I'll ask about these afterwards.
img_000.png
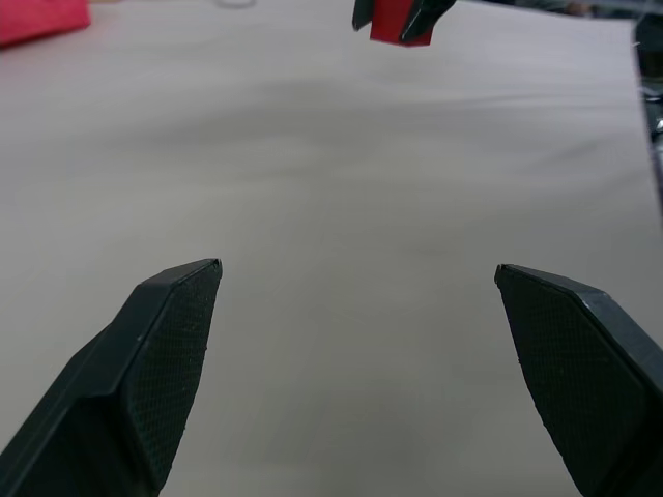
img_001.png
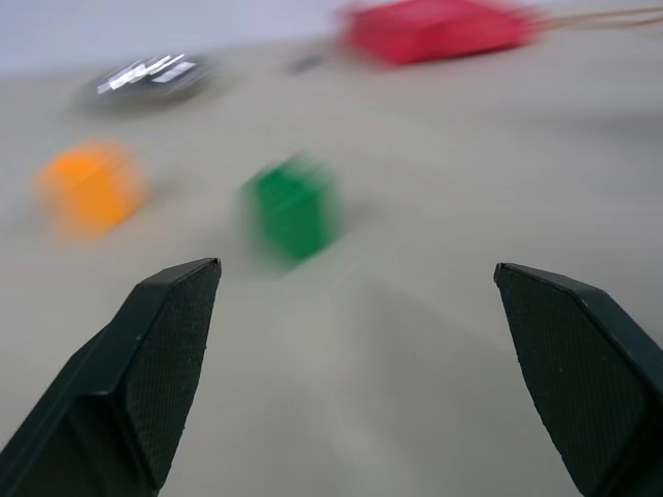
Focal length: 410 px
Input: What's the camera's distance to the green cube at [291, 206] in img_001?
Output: 18.8 cm
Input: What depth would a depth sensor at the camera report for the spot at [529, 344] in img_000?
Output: 8.7 cm
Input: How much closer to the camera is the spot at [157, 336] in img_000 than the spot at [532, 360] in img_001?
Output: 2.1 cm
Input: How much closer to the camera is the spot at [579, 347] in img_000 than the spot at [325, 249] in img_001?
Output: 12.3 cm
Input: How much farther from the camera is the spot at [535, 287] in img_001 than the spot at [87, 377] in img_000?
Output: 2.6 cm
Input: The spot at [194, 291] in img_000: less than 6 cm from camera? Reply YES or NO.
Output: NO
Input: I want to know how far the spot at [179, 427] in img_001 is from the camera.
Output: 7.5 cm
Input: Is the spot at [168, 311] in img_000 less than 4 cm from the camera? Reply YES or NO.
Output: NO
